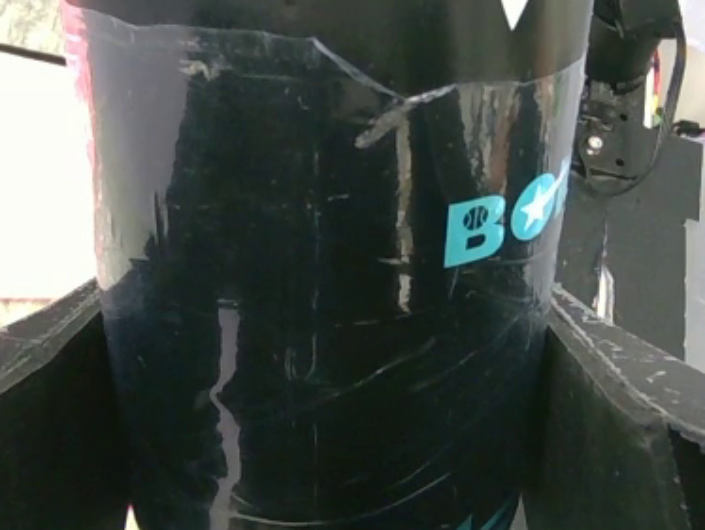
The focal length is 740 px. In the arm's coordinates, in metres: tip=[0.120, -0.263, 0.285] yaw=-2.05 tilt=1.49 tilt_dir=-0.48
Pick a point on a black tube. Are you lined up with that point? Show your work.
Black tube: pixel (336, 134)
Going straight down, the gripper lands at: (318, 519)
Gap right in the picture ≈ -0.001 m
Gap up in the picture ≈ -0.026 m, ignoring height (the point only appears above the landing spot because of the viewpoint)
Picture right, in the arm's axes = (cos(yaw), sin(yaw)) = (cos(-2.05), sin(-2.05)) = (-0.461, -0.887)
Picture up, in the arm's axes = (-sin(yaw), cos(yaw)) = (0.887, -0.461)
Move = gap right × picture right + gap up × picture up = -0.001 × (-0.461, -0.887) + (-0.026) × (0.887, -0.461) = (-0.023, 0.013) m
Goal = tip + move = (0.120, -0.263) + (-0.023, 0.013) = (0.097, -0.250) m
Distance to move = √((-0.023)² + 0.013²) = 0.026 m
Lined up (within 0.02 m)? 0.026 ≥ 0.02, so no
